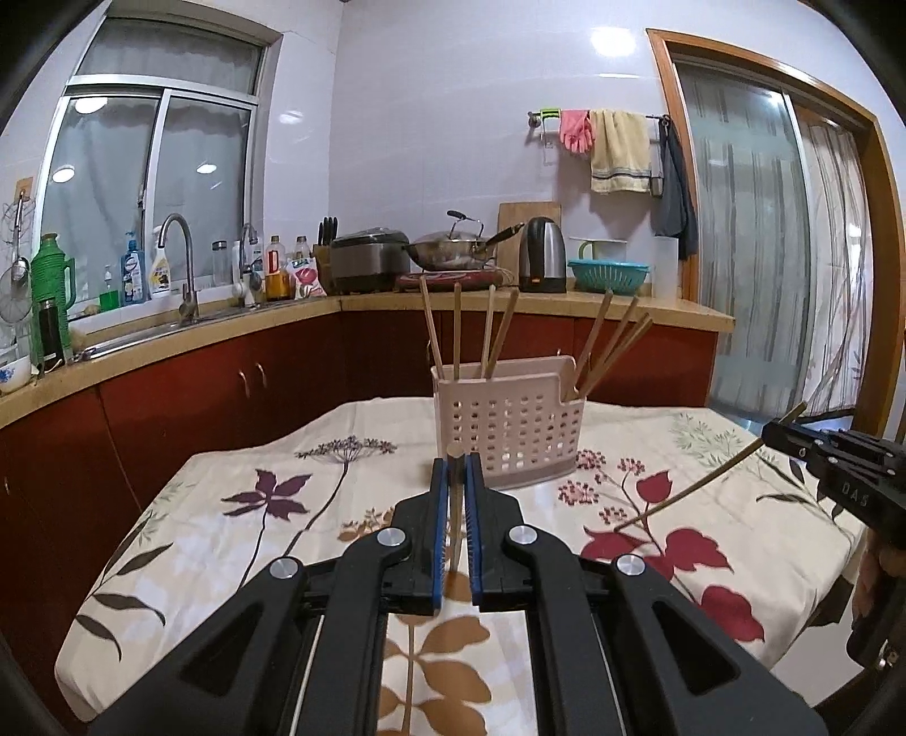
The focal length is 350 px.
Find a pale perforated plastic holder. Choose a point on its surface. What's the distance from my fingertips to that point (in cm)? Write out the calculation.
Where the fingertips would meet: pixel (455, 471), depth ≈ 13.1 cm
Pale perforated plastic holder: pixel (514, 420), depth ≈ 38.5 cm
Forward = object depth − fingertip depth = 38.5 − 13.1 = 25.4 cm
Right of the fingertips ≈ 6.6 cm
Down from the fingertips ≈ 1.0 cm
Distance = √(forward² + right² + down²) = √(25.4² + 6.6² + 1.0²) = 26.3 cm
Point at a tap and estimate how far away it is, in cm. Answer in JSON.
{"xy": [190, 300], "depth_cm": 90.8}
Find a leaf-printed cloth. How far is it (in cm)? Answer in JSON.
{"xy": [221, 496], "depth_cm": 37.3}
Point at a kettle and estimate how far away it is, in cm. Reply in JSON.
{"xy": [542, 251], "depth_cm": 91.4}
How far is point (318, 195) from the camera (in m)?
1.528
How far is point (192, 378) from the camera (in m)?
0.604
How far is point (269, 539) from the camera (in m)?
0.312
